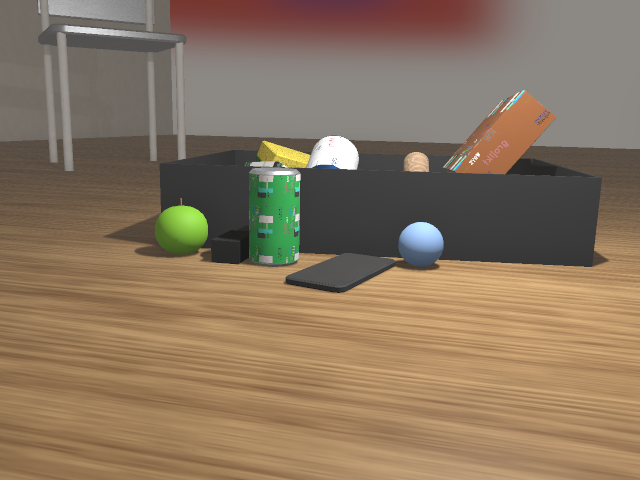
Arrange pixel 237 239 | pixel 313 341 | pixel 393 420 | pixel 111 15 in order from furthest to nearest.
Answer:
1. pixel 111 15
2. pixel 237 239
3. pixel 313 341
4. pixel 393 420

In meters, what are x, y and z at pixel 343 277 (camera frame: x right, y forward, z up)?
(0.027, 0.706, -0.043)

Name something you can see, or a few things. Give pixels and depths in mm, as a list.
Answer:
- can (274, 216): 766 mm
- ball (420, 244): 768 mm

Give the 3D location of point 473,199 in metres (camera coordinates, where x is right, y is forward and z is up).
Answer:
(0.207, 0.822, 0.054)

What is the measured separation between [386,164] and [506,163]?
31.8 cm

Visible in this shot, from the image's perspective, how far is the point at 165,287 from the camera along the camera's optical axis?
0.68 meters

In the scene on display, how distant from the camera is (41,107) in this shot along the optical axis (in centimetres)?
413.9

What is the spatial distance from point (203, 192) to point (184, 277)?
183mm

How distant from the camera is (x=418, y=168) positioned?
3.229 ft

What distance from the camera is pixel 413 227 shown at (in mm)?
781

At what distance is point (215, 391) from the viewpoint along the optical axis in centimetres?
42.5

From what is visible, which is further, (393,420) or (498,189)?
(498,189)

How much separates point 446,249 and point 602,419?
17.88 inches

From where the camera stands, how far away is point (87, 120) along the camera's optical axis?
4.63m

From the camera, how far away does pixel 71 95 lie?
4.43m

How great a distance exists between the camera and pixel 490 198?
0.82 metres

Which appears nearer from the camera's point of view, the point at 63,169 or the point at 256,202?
the point at 256,202

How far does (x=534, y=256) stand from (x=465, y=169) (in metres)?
0.19
